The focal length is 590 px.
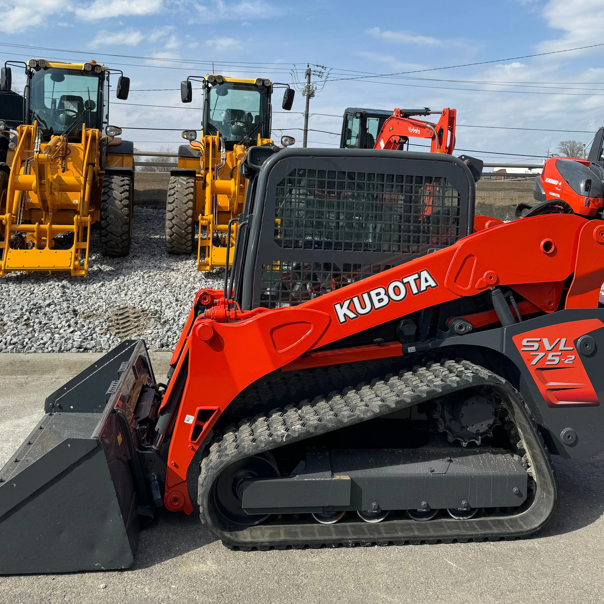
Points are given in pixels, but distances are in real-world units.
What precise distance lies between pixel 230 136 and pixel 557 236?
361 inches

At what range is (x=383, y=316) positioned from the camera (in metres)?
3.14

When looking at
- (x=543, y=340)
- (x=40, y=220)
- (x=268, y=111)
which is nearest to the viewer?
(x=543, y=340)

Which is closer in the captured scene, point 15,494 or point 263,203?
point 15,494

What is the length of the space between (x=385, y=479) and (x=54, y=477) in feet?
5.42

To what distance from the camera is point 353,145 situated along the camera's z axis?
13648 millimetres

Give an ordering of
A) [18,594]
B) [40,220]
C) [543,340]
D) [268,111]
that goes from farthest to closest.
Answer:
[268,111] > [40,220] > [543,340] > [18,594]

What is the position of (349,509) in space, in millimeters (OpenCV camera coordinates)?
(255, 1104, 3123)

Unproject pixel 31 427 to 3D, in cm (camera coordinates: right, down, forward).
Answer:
(-216, 101, 469)

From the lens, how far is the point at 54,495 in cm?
279

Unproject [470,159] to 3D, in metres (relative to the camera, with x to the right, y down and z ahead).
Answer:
(0.98, -0.83, 3.43)

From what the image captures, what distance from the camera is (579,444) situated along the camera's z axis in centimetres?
332

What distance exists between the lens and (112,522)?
112 inches

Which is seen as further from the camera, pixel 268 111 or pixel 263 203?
pixel 268 111

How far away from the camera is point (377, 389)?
3.14 meters

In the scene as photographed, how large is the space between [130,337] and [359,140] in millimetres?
8012

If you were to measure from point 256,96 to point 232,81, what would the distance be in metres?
0.53

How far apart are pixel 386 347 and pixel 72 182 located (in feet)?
26.1

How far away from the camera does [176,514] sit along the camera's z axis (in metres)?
3.42

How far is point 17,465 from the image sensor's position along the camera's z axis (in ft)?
9.57

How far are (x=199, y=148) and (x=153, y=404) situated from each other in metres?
7.86

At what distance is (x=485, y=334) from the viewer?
323 cm

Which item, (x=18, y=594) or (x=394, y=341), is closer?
(x=18, y=594)
